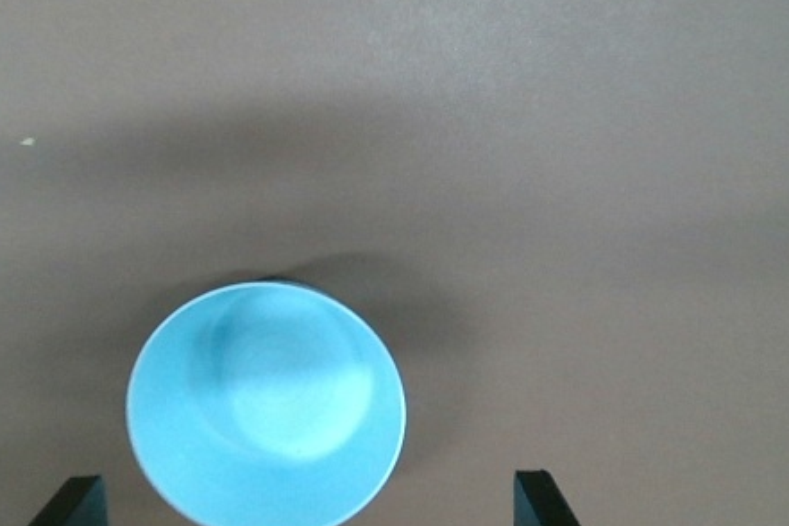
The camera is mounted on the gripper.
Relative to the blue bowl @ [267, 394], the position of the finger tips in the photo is lower.
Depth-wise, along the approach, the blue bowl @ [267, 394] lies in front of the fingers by 0.180m.
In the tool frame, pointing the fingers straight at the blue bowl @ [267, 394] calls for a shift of 0.032m to the left and 0.041m down.
